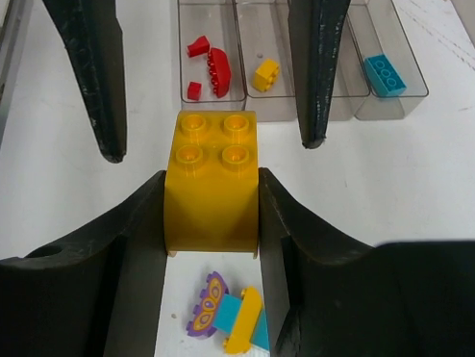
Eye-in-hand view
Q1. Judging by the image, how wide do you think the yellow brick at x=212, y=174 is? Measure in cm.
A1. roughly 3.1 centimetres

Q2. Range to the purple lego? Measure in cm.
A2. About 36.3 centimetres.

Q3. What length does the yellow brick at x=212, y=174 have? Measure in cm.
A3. It's 5.2 centimetres long.

